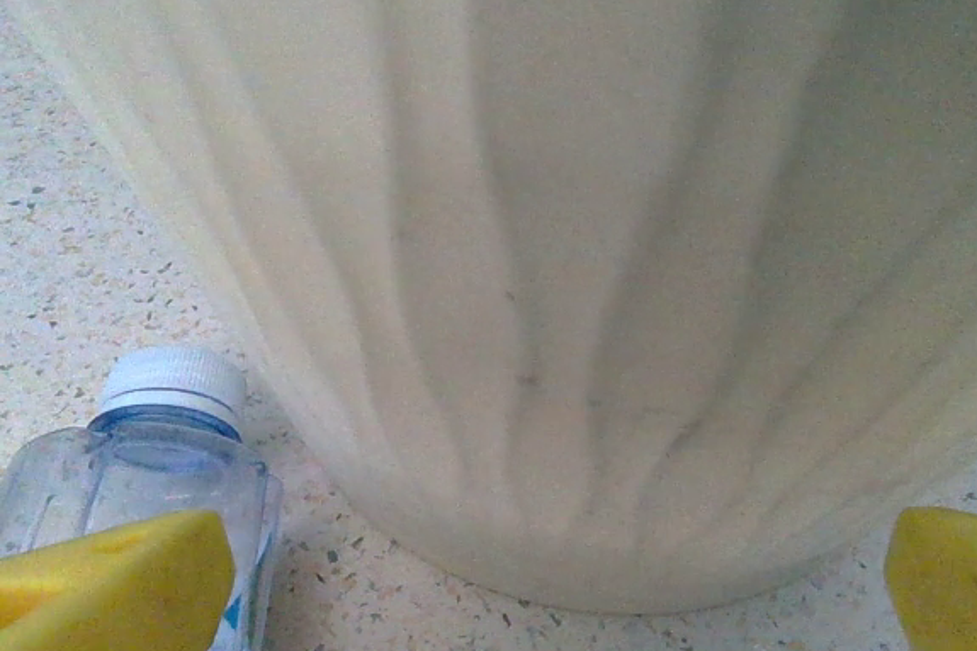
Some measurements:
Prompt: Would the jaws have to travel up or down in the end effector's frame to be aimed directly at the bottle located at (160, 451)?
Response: Down

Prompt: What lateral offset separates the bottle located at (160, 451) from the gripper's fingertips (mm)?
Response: Left by 89mm

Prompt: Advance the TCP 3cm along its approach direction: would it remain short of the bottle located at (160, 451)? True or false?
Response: True

